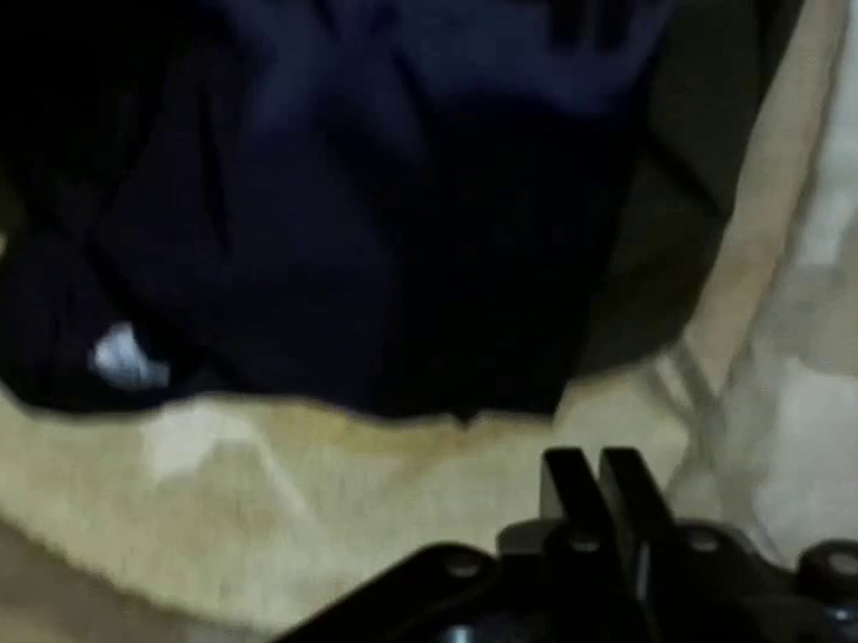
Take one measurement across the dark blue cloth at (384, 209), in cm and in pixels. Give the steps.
Physical size ≈ 18.9 cm
Edge pixels: (28, 209), (620, 209)
Size in pixels = 620 - 28 = 592 px
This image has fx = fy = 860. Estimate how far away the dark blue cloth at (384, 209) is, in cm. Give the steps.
Depth = focal length × physical size / size in pixels = 860 × 18.9 / 592 = 27.5 cm
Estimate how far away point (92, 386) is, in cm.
29.0
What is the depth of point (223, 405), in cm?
33.8
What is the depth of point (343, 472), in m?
0.348
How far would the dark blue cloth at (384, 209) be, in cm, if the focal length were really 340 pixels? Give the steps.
Depth = focal length × physical size / size in pixels = 340 × 18.9 / 592 = 10.9 cm
